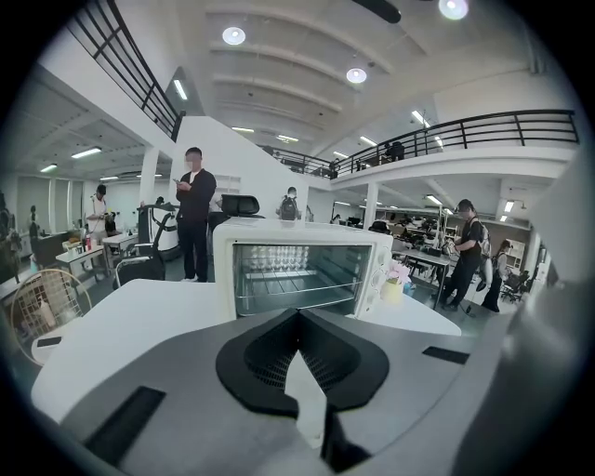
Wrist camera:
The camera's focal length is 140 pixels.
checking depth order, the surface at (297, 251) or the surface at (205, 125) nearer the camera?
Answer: surface at (297, 251)
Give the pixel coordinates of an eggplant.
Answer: No eggplant visible
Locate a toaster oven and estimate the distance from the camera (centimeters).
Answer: (298, 269), 56 cm
